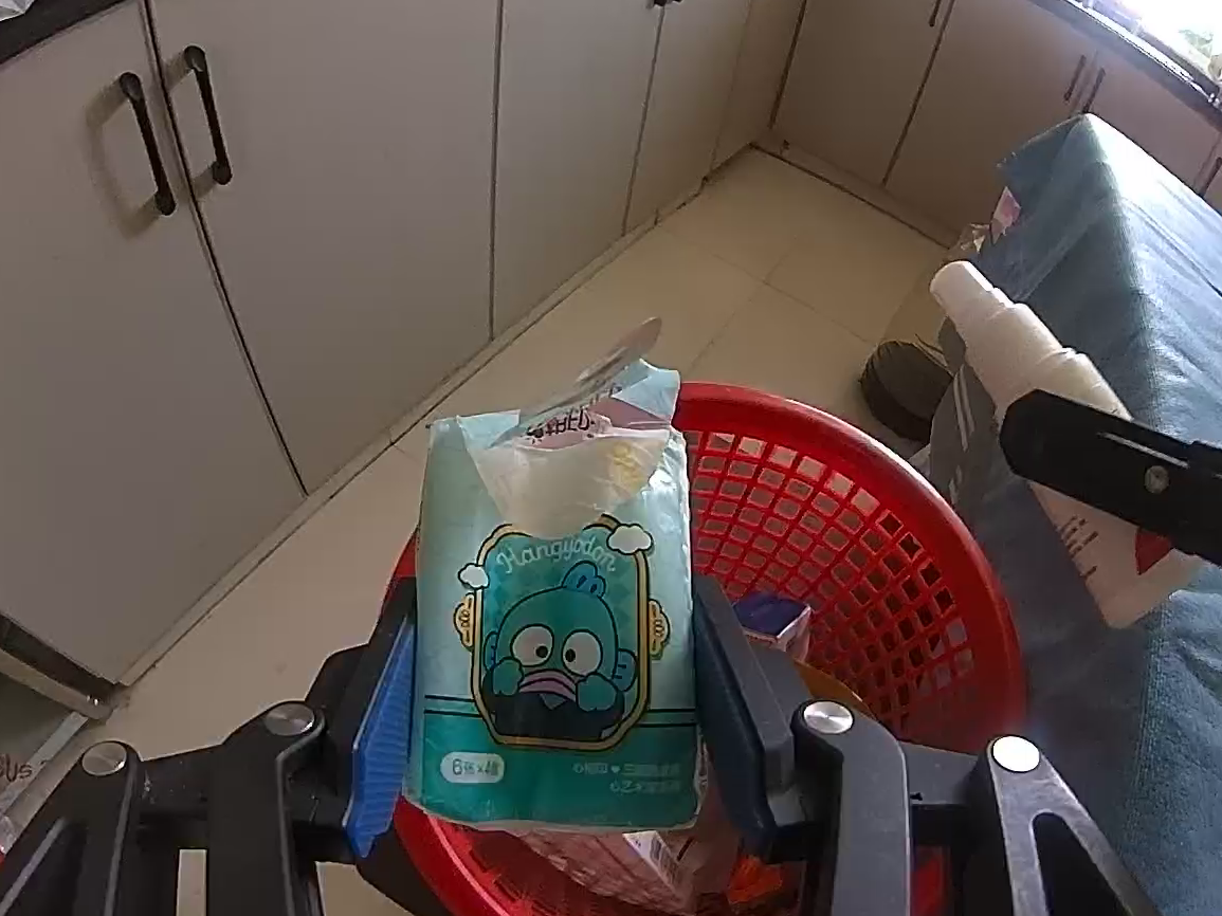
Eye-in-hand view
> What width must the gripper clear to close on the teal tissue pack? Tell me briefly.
Edge to edge, the teal tissue pack spans 4.6 centimetres.
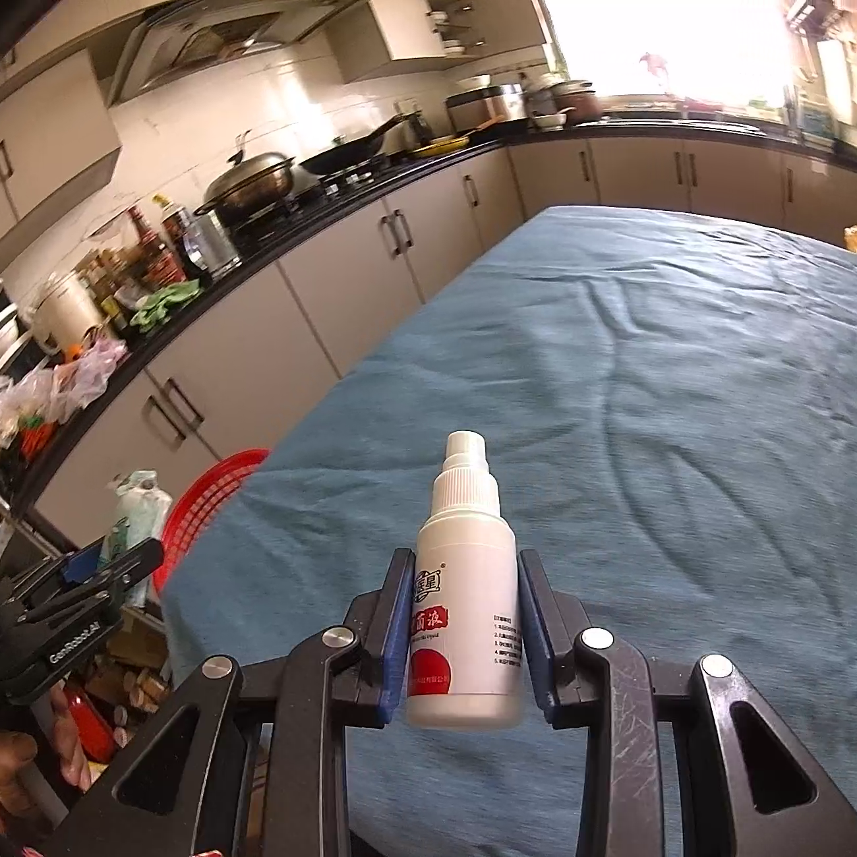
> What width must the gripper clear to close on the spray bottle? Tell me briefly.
Edge to edge, the spray bottle spans 2.7 centimetres.
